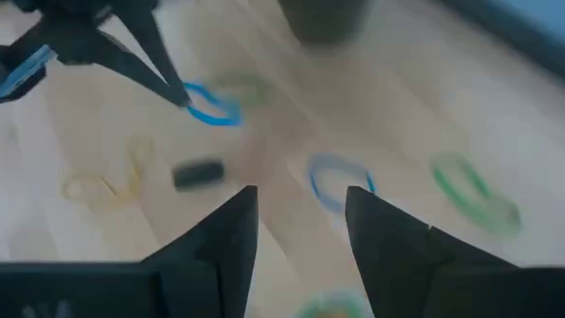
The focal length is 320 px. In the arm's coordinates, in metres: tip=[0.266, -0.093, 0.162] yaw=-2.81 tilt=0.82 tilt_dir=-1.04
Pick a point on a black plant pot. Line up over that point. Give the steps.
Black plant pot: pixel (323, 6)
Going straight down, the gripper lands at: (326, 263)
Error right in the image: about 0.016 m
Error up in the image: about 0.210 m
Image right, in the arm's axes = (cos(yaw), sin(yaw)) = (cos(-2.81), sin(-2.81)) = (-0.946, -0.326)
Image up, in the arm's axes = (-sin(yaw), cos(yaw)) = (0.326, -0.946)
Move = error right * image right + error up * image up = 0.016 * (-0.946, -0.326) + 0.210 * (0.326, -0.946) = (0.053, -0.204) m
New position = tip + move = (0.266, -0.093) + (0.053, -0.204) = (0.319, -0.297) m
Distance to move = sqrt(0.053^2 + (-0.204)^2) = 0.211 m
Lined up before the move (within 0.02 m)? 0.211 >= 0.02, so no
